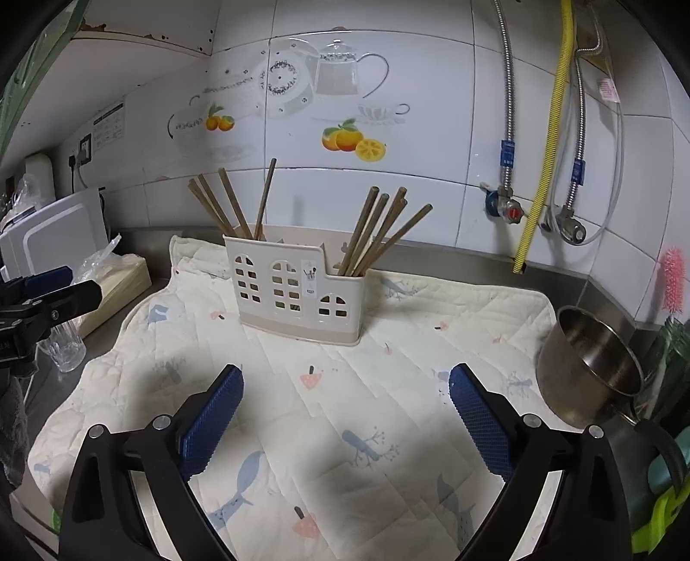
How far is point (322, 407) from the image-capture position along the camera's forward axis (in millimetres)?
276

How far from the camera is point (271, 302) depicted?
1.170 ft

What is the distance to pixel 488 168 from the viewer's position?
0.341 meters

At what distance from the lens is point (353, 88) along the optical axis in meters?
0.316

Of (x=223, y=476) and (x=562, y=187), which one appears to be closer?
(x=223, y=476)

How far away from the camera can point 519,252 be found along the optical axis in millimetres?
382

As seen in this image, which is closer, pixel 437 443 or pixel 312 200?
pixel 437 443

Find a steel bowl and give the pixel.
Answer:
(591, 367)

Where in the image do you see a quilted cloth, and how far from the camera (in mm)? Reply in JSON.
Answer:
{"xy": [388, 388], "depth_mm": 303}

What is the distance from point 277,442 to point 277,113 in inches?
18.17

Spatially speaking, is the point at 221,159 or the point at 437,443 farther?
the point at 221,159

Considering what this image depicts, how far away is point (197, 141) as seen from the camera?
1.268 feet

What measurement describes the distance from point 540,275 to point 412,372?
11.85 inches

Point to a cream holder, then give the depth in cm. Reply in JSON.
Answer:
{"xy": [297, 287], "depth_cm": 33.2}

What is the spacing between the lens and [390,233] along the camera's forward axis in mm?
423

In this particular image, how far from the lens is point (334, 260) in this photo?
36.8cm

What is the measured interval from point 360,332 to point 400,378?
0.330 feet

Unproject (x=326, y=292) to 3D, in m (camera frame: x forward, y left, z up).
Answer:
(0.329, 0.022, 0.001)

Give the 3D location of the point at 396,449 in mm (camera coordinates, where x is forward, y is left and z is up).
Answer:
(231, -52, -156)

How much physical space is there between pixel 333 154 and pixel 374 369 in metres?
0.324
